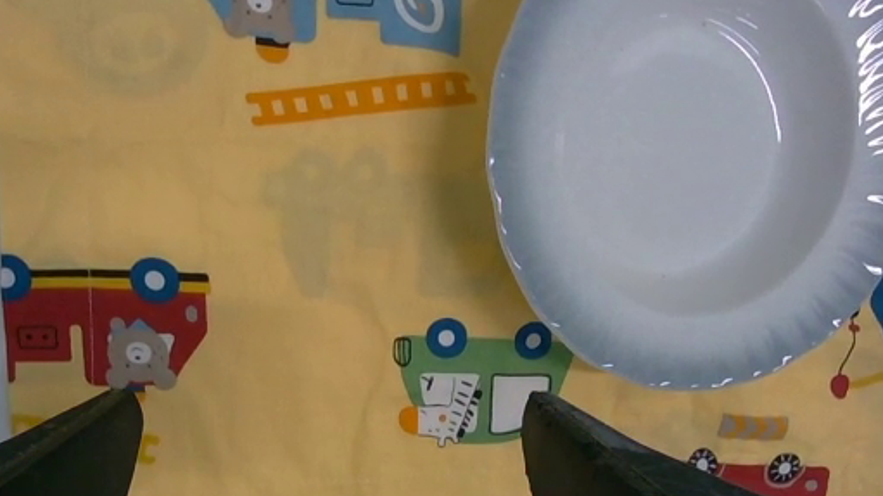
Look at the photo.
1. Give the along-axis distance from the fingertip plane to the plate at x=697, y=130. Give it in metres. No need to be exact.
0.17 metres
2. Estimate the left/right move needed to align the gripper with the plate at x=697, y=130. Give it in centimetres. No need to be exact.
Right by 16 centimetres
